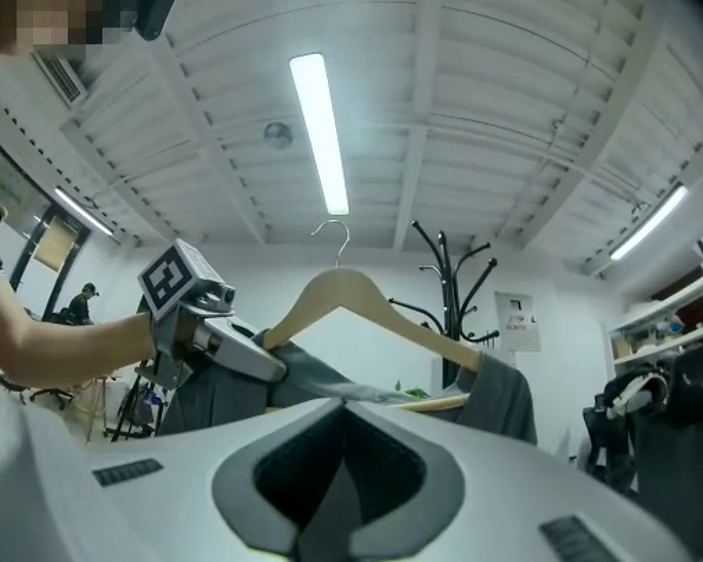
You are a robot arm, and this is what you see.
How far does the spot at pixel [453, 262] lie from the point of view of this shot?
7.4 ft.
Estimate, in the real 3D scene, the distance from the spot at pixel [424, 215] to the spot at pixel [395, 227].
1.2 ft.
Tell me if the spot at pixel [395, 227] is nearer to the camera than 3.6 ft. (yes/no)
No.
